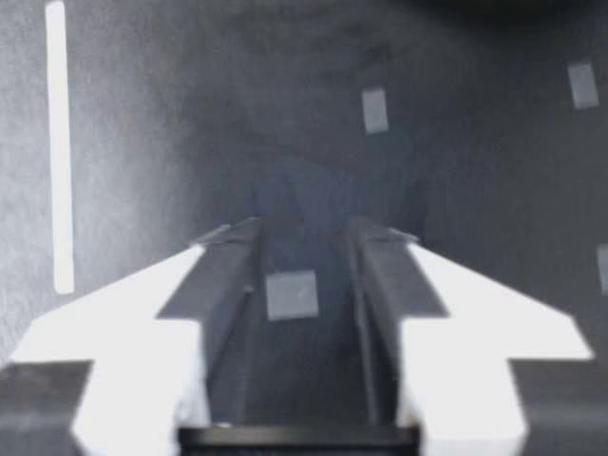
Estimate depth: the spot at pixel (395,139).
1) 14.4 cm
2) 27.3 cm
2
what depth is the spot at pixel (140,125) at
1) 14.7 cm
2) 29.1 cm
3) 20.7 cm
2
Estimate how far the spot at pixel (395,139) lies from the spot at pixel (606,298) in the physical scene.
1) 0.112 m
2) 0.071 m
1
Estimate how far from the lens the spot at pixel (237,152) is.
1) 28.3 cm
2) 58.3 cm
1
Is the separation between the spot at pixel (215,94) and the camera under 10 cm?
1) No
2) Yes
1
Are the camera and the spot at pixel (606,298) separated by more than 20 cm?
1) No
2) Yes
2
